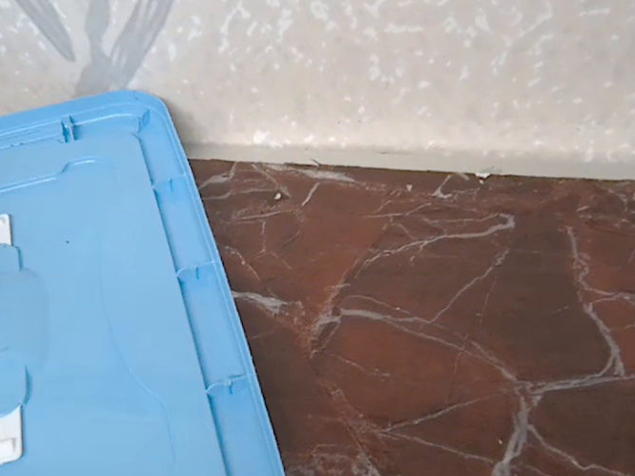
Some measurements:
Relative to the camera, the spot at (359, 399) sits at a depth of 310 mm.
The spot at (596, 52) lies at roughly 422 mm from the camera.
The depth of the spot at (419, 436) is 297 mm.
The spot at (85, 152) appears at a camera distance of 427 mm.
